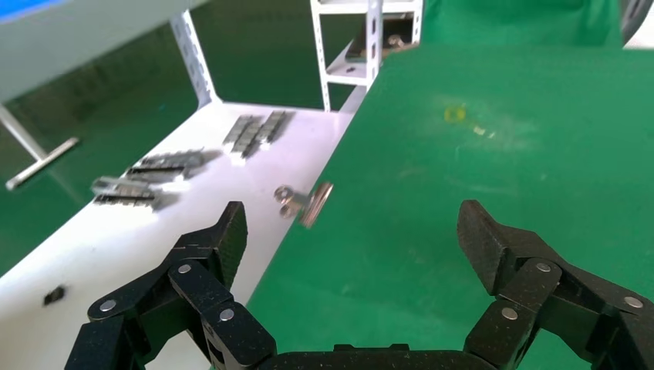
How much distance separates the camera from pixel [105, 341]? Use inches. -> Approx. 3.1 inches.
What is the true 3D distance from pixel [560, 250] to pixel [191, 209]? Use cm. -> Approx. 51.3 centimeters.
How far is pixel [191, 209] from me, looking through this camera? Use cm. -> Approx. 55.8 centimeters.
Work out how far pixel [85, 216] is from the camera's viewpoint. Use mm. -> Approx. 577 millimeters.
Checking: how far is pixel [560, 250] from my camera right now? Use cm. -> Approx. 33.4 centimeters.
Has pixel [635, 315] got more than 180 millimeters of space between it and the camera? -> No.
